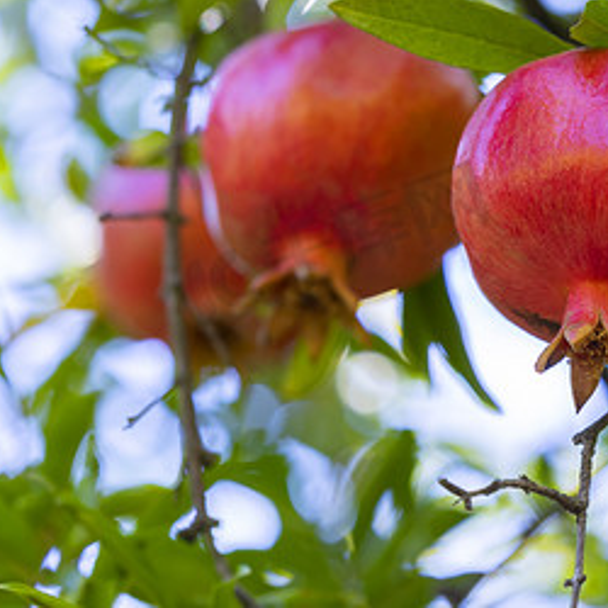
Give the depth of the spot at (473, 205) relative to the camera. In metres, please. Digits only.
0.608
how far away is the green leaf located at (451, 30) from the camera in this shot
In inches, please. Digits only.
25.2
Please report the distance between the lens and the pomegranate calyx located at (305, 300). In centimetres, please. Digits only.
76.0
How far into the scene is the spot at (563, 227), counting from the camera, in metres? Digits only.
0.595
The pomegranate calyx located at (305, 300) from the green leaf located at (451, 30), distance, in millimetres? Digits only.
152
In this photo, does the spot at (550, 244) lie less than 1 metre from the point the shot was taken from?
Yes
